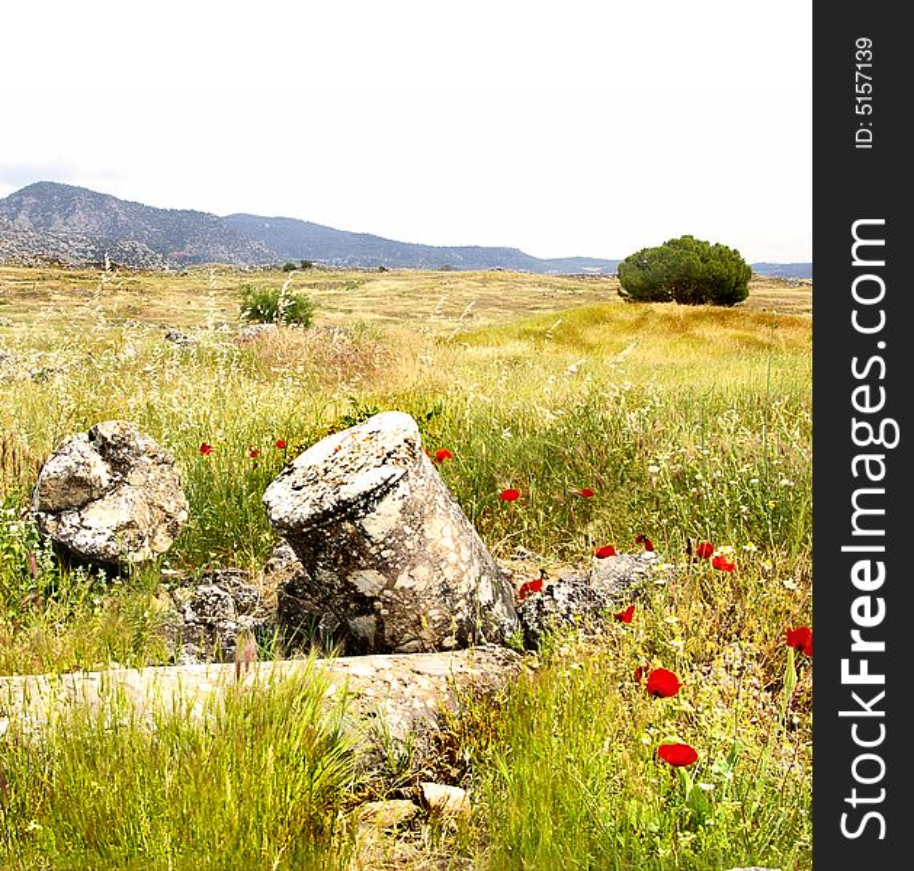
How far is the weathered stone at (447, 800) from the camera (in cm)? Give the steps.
Edges: (419, 795), (469, 803)
True size ≈ 17.8 cm
Apparent size = √((469 − 419)² + (803 − 795)²) = 51 px
Focal length ≈ 780 px
Depth = focal length × true size ÷ apparent size = 780 × 17.8 ÷ 51 = 272.2 cm
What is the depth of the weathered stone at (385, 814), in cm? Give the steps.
Edges: (358, 816), (419, 809)
True size ≈ 21.5 cm
Apparent size = √((419 − 358)² + (816 − 809)²) = 61 px
Depth = focal length × true size ÷ apparent size = 780 × 21.5 ÷ 61 = 274.9 cm
